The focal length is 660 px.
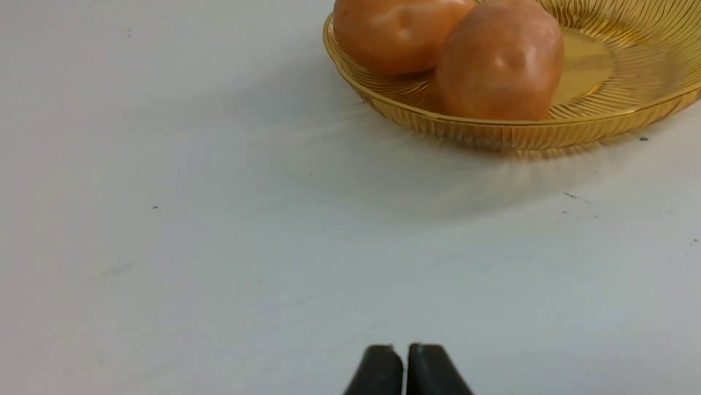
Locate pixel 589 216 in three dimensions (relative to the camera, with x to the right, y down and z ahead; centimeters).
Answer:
(11.7, 0.9, 31.7)

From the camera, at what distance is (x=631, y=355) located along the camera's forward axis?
0.829 ft

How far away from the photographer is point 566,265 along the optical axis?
0.967 feet

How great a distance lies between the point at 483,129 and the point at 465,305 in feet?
0.303

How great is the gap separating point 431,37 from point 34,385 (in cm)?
27.5

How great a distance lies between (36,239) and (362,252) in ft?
0.594

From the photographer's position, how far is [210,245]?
1.124ft

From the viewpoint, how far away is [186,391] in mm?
273

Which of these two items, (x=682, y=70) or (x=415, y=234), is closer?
(x=415, y=234)

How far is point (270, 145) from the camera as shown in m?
0.406

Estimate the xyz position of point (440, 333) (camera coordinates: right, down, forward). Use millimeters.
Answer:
(38, 58, 275)

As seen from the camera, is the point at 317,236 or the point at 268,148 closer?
the point at 317,236

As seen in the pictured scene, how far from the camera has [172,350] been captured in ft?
0.959

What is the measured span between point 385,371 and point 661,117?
0.292 meters

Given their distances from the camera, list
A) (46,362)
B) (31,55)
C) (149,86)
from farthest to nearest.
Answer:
1. (31,55)
2. (149,86)
3. (46,362)

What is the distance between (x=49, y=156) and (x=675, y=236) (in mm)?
368

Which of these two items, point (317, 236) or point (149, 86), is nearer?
point (317, 236)

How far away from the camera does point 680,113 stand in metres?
0.369

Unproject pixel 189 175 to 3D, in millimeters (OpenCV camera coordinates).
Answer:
(-94, -12, 394)

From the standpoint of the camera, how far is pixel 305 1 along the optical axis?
1.846ft

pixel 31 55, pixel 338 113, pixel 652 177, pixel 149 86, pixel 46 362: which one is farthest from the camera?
pixel 31 55

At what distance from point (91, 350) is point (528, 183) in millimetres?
226

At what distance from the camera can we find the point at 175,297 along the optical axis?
0.317 m
